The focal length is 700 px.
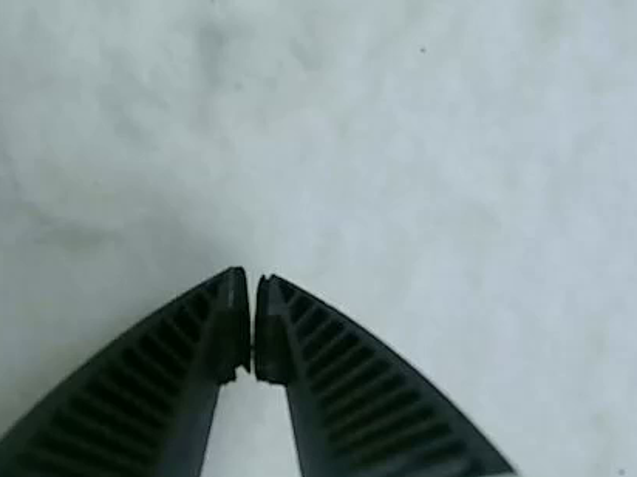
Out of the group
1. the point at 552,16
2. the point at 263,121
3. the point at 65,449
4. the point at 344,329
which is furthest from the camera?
the point at 552,16

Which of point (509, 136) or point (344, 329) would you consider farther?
point (509, 136)

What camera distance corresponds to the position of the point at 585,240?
0.197 m

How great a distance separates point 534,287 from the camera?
7.63 inches

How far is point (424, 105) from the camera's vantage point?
0.580ft

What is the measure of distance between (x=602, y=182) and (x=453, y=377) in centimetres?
6.7

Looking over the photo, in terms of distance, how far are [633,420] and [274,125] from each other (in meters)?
0.130

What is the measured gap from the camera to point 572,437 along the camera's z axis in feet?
0.653

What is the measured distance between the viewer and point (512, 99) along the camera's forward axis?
0.187 m

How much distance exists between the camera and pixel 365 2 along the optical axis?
16.6 cm

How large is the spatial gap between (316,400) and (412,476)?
0.060ft

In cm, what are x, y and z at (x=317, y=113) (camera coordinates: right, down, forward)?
(0.0, -3.0, 16.4)

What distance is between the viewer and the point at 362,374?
10.6 cm

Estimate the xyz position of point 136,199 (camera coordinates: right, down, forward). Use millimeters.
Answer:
(-41, -9, 155)

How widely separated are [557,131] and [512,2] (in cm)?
3.6

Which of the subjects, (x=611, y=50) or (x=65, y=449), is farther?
(x=611, y=50)

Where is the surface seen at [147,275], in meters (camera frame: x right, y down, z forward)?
(-0.038, 0.008, 0.155)

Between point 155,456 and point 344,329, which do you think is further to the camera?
point 344,329

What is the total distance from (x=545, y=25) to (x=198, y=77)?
0.094m

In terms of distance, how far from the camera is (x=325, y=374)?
10.6 centimetres

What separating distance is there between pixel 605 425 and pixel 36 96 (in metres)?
0.170

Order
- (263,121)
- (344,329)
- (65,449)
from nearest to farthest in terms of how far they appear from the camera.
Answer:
1. (65,449)
2. (344,329)
3. (263,121)

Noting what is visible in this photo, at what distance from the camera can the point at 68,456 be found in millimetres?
92
